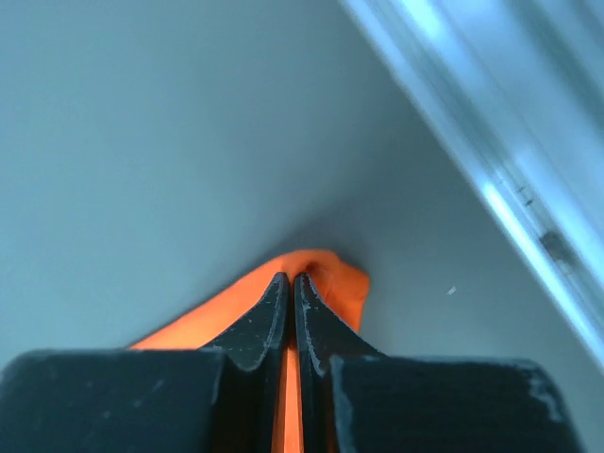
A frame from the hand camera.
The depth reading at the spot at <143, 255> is 226 mm.
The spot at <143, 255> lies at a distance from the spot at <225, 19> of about 141 mm.
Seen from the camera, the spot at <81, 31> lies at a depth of 199 mm.
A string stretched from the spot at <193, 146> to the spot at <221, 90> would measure 33 mm.
